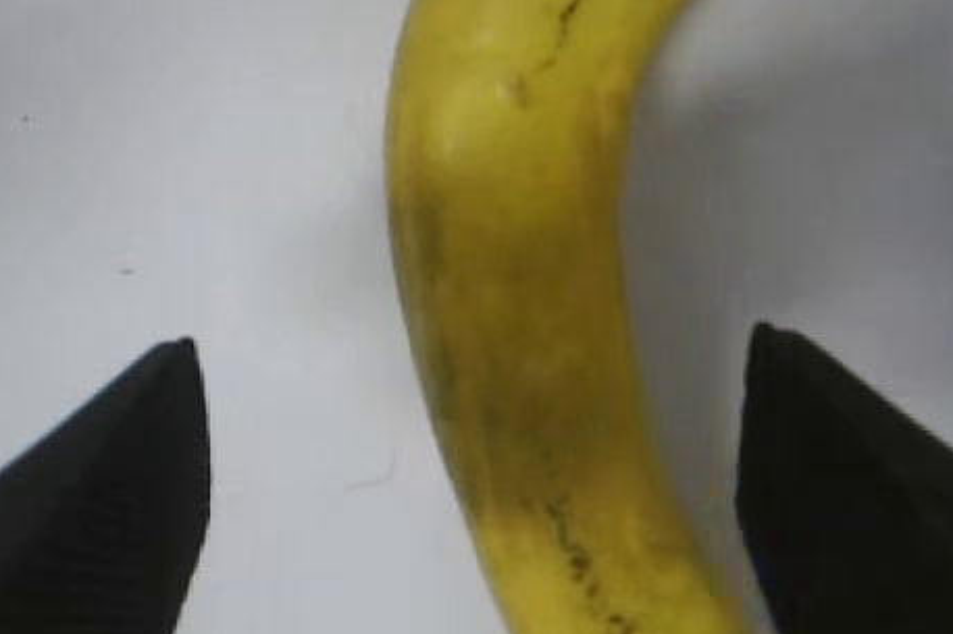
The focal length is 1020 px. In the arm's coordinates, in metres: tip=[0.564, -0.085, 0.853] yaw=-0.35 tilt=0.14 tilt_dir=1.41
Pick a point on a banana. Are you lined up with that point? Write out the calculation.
Banana: at (517, 210)
Where the gripper would land: (472, 352)
Error right in the image ≈ 0.006 m
Error up in the image ≈ 0.019 m
Image right, in the arm's axes = (cos(yaw), sin(yaw)) = (cos(-0.35), sin(-0.35)) = (0.939, -0.343)
Image up, in the arm's axes = (-sin(yaw), cos(yaw)) = (0.343, 0.939)
Move = error right * image right + error up * image up = 0.006 * (0.939, -0.343) + 0.019 * (0.343, 0.939) = (0.012, 0.016) m
Goal = tip + move = (0.564, -0.085) + (0.012, 0.016) = (0.576, -0.069) m
Distance to move = sqrt(0.012^2 + 0.016^2) = 0.02000 m
Lined up (within 0.02 m)? 0.02000 >= 0.02, so no
